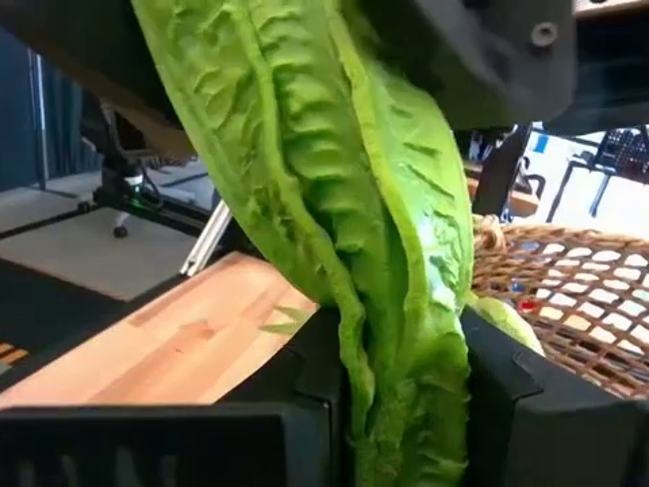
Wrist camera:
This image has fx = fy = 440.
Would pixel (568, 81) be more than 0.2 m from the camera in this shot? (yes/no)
No.
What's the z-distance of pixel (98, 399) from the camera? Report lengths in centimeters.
41.9 cm.
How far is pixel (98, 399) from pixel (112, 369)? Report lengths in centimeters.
4.3 cm.
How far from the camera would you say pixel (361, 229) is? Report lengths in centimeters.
7.4 cm.
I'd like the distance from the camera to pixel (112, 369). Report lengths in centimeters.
45.8 cm.
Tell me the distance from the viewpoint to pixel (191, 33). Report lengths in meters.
0.081 m.
